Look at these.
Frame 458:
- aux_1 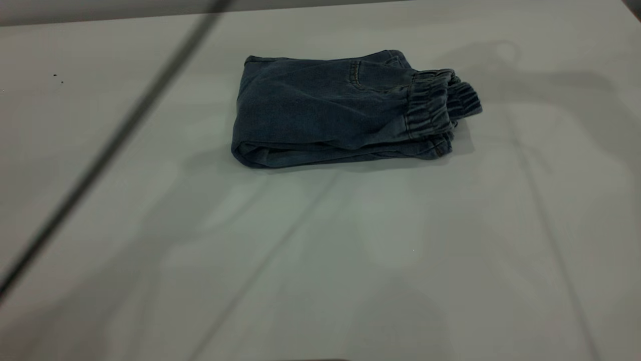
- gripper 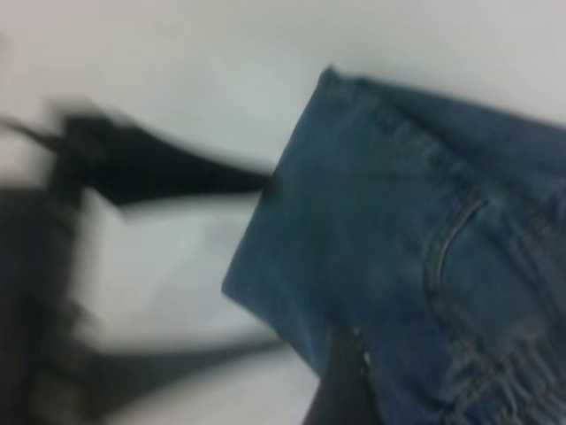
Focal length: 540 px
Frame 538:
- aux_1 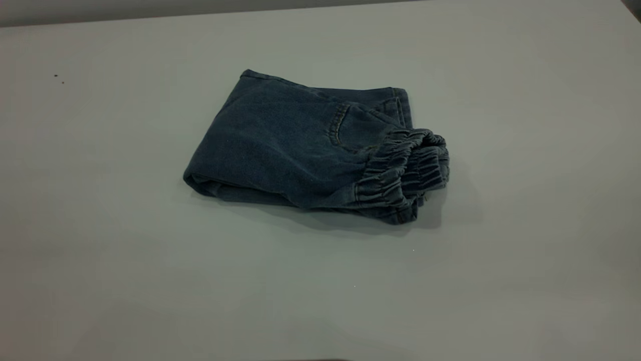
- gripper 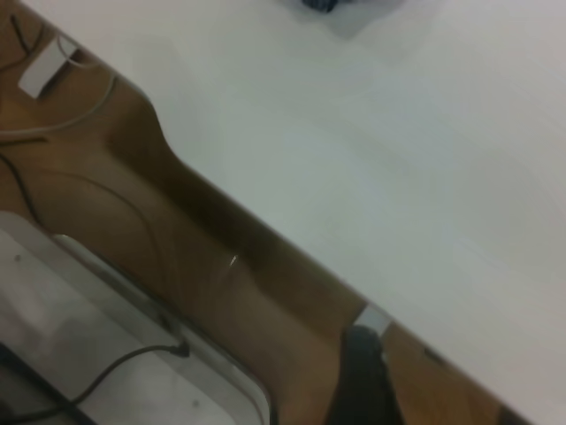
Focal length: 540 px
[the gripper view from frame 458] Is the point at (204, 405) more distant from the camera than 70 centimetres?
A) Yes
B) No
B) No
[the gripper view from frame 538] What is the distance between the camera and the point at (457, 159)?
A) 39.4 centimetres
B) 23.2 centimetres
A) 39.4 centimetres
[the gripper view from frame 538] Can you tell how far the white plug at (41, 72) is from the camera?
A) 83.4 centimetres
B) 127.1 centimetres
B) 127.1 centimetres
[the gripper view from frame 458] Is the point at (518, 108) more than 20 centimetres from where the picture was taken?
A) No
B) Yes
B) Yes
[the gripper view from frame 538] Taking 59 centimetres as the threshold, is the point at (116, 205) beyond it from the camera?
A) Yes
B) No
A) Yes
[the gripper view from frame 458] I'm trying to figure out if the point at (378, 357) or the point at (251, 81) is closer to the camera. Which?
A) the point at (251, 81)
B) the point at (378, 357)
B) the point at (378, 357)
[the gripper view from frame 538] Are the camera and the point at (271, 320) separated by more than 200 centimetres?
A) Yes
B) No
B) No
